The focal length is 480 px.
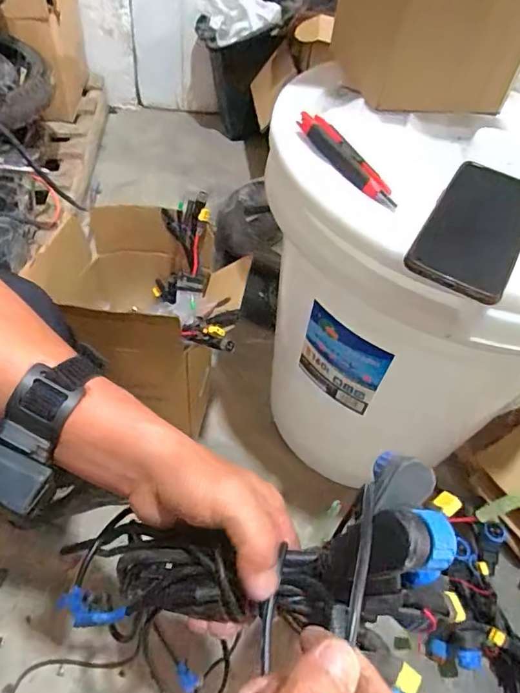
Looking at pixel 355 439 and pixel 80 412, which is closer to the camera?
pixel 80 412

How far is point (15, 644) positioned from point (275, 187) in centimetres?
67.1

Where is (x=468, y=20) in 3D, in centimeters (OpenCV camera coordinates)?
(31.6, -49.4, 73.2)

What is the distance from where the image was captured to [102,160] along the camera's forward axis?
1462 mm

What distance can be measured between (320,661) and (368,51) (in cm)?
108.2

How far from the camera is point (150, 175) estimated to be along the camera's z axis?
145.8cm

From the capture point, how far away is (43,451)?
303 mm

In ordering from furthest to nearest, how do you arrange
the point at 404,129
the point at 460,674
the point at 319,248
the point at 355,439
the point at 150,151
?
the point at 150,151, the point at 355,439, the point at 460,674, the point at 404,129, the point at 319,248

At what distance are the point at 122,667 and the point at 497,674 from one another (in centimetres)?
50.4

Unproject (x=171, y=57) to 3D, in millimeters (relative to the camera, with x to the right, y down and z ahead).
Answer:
(-264, -867, 1447)

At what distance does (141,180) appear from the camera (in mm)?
1460

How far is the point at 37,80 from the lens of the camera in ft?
3.297

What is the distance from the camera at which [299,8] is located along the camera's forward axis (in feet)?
4.102

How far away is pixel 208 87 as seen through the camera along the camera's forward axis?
1.485 metres

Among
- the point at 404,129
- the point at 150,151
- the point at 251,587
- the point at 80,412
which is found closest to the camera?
the point at 251,587

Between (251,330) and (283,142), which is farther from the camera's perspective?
(251,330)

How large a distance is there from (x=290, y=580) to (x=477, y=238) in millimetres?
323

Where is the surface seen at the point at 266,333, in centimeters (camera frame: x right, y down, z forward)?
(1.3, -2.8, 101.7)

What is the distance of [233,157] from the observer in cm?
148.9

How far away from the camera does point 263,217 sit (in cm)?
125.2

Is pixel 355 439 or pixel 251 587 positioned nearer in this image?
pixel 251 587

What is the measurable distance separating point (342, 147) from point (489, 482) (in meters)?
0.592

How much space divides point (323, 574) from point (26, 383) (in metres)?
0.211
